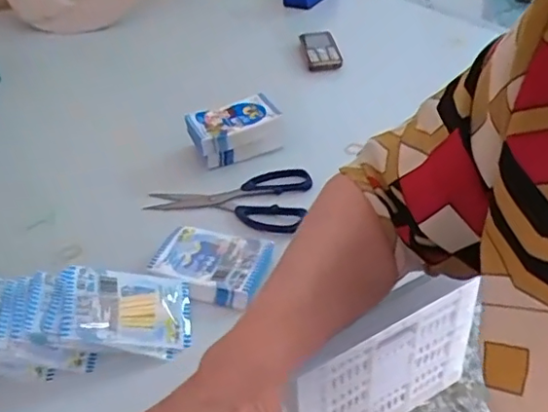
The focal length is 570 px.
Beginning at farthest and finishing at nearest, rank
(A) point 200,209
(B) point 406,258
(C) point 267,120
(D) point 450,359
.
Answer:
(D) point 450,359
(C) point 267,120
(A) point 200,209
(B) point 406,258

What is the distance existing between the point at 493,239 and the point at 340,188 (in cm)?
12.9

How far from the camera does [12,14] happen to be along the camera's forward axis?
3.641 ft

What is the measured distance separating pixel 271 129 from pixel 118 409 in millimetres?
391

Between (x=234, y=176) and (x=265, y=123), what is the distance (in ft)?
0.263

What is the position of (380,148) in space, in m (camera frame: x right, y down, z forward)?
(0.070, -0.038, 0.379)

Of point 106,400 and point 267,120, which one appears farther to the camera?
point 267,120

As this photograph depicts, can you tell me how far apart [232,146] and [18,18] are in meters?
0.697

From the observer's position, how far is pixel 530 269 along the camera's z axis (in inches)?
9.90

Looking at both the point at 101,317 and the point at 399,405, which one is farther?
the point at 399,405

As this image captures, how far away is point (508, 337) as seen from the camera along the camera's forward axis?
261 mm

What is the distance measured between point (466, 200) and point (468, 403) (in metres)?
1.026

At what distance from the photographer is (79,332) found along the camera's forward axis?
17.79 inches

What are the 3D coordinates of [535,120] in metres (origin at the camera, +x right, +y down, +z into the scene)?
(0.106, -0.035, 0.233)

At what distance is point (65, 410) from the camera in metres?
0.457

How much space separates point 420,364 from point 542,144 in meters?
0.972

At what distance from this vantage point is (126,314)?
0.475 meters

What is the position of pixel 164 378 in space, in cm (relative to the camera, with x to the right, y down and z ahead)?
(-9.1, 14.3, 47.9)

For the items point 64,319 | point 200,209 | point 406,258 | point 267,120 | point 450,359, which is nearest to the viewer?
point 406,258

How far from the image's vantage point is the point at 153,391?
477mm

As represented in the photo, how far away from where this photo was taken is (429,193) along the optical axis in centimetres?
33.0

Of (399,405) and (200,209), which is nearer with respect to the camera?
(200,209)

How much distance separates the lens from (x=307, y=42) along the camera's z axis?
40.28 inches
